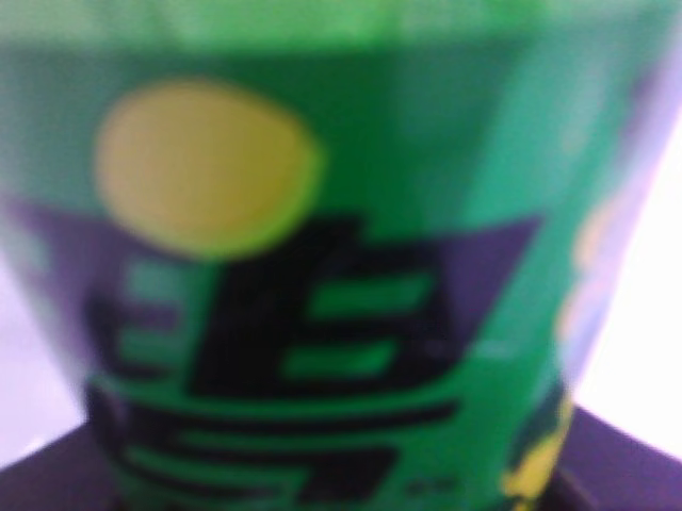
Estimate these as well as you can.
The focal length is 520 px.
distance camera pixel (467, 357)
Approx. 56 mm
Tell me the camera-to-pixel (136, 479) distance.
Approx. 60 mm
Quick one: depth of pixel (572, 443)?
Approx. 68 mm
